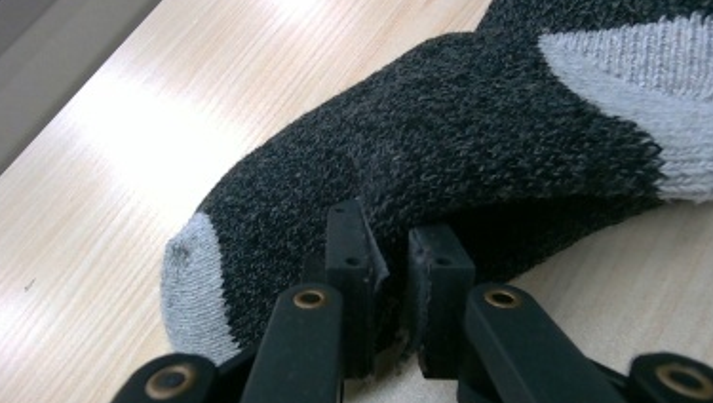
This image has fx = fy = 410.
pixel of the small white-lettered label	small white-lettered label not visible
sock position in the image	[476, 118]
